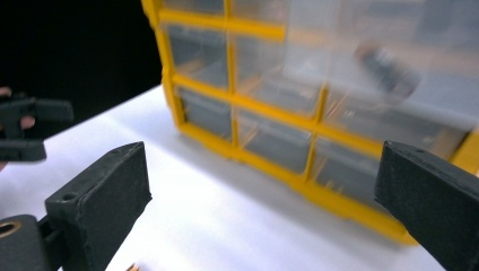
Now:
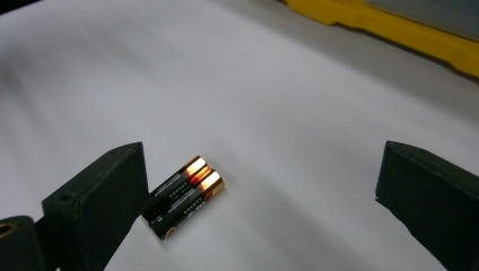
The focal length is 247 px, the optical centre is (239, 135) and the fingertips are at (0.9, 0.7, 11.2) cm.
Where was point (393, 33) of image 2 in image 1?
[259, 168]
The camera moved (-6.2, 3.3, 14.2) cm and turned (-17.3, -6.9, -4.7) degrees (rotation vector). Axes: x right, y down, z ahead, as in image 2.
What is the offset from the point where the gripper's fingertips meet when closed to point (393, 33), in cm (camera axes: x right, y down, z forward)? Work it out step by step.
Match in image 1: (259, 168)
Lens distortion: small
With the camera's turn undone = (259, 168) rotated by (17.3, 6.9, 4.7) degrees = (290, 96)
Disparity in x = 290 - 393 = -103 px
Pixels from centre = 290 - 239 = 51 px
Depth = (focal length * move right - pixels from centre * move ahead) / disparity = (247 * (-6.2) - 51 * 14.2) / (-103) = (-1531.4 - 724.2) / (-103) = -2255.6 / (-103) = 21.9 cm
Right of the camera ~ 13.9 cm
Down from the camera ~ -9.1 cm
From the fingertips = (right, down, depth) - fingertips = (13.9, -9.1, 21.9) - (0.9, 0.7, 11.2) = (13.0, -9.8, 10.7) cm
Between the fingers? no
